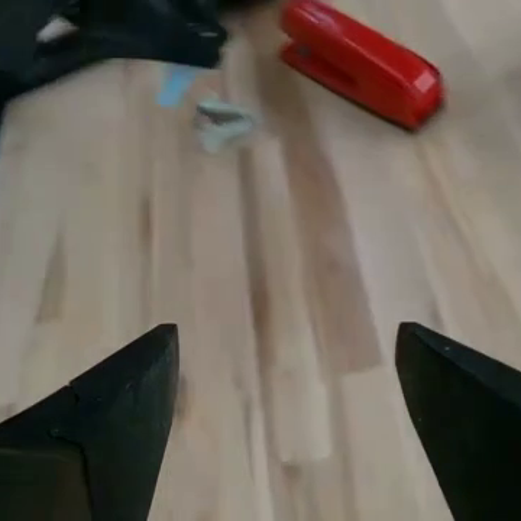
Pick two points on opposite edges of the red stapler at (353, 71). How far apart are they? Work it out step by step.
True size: about 5.7 cm
Edges: (342, 94), (375, 32)
Size in the image = sqrt((375 - 342)^2 + (94 - 32)^2) = 70 px
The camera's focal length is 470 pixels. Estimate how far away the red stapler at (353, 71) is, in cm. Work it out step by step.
Depth = focal length * true size / size in the image = 470 * 5.7 / 70 = 38.3 cm
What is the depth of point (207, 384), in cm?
34.8
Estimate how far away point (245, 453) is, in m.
0.316
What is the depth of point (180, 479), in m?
0.323
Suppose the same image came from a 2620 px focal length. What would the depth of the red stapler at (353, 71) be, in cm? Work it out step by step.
Depth = focal length * true size / size in the image = 2620 * 5.7 / 70 = 213.3 cm
